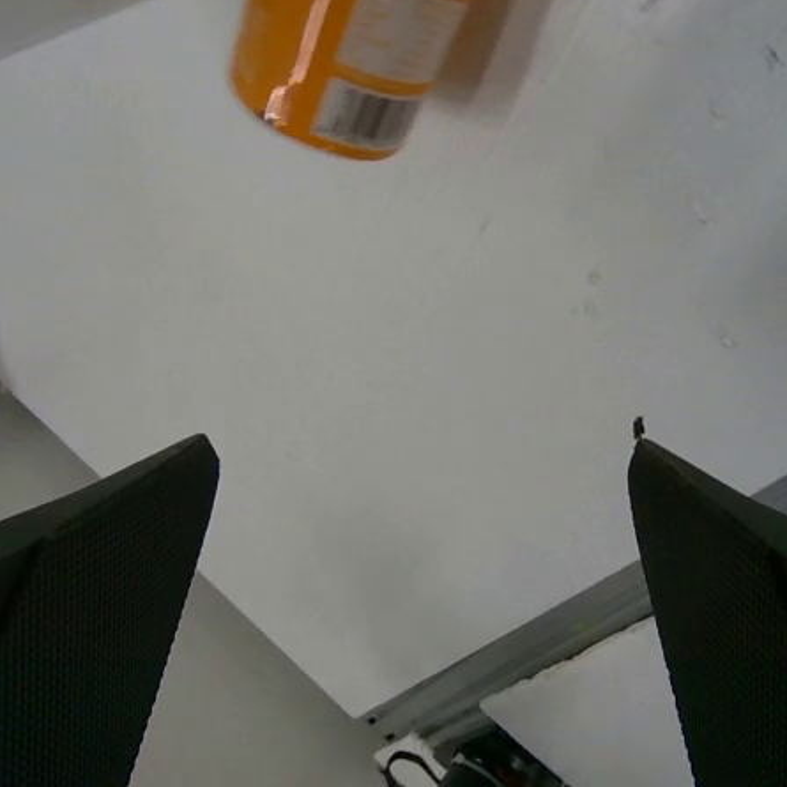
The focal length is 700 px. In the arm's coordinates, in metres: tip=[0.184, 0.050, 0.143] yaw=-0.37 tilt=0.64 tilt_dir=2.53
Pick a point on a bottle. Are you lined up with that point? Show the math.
Bottle: pixel (351, 18)
Where the gripper would land if lowered vertically: (671, 201)
Gap right in the picture ~ -0.079 m
Gap up in the picture ~ 0.057 m
Picture right, in the arm's axes = (cos(yaw), sin(yaw)) = (cos(-0.37), sin(-0.37)) = (0.932, -0.362)
Picture up, in the arm's axes = (-sin(yaw), cos(yaw)) = (0.362, 0.932)
Move = gap right * picture right + gap up * picture up = -0.079 * (0.932, -0.362) + 0.057 * (0.362, 0.932) = (-0.053, 0.082) m
Goal = tip + move = (0.184, 0.050) + (-0.053, 0.082) = (0.131, 0.132) m
Length of the move = sqrt((-0.053)**2 + 0.082**2) = 0.098 m
Lined up (within 0.02 m)? 0.098 >= 0.02, so no
